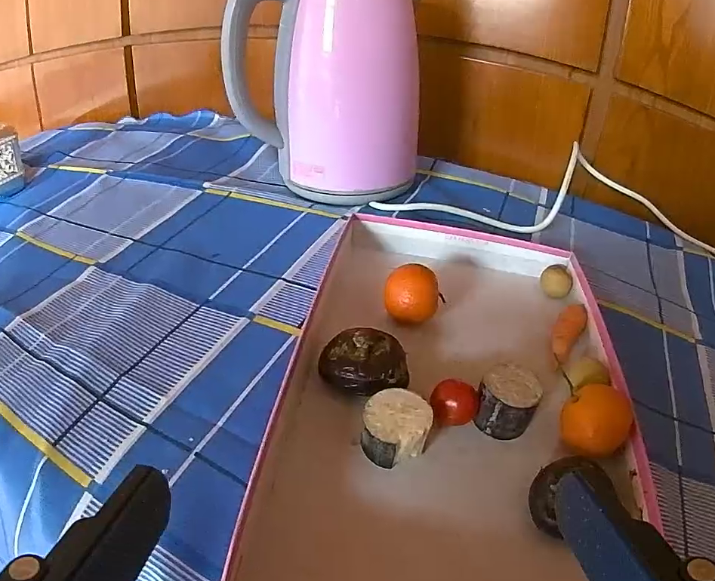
1. Need the closer of the kettle at (346, 81) and the surface at (556, 130) to the camera.
The kettle at (346, 81).
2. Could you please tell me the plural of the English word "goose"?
Geese
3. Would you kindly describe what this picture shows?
An open gripper is above a shallow pink-edged box of fruit and vegetables on a blue checked cloth, with a pink kettle behind it.
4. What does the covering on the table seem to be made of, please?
Woven fabric
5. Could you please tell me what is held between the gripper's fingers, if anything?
Nothing, the fingers are open
6. I'd like to know which is nearer the camera: the surface at (564, 341) or the surface at (199, 472).
The surface at (199, 472).
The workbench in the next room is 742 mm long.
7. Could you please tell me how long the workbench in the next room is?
742 mm
8. When you look at this photo, can you tell me which of the two, the tomato at (453, 401) or the carrot at (569, 327), is positioned farther away from the camera that took it?
The carrot.
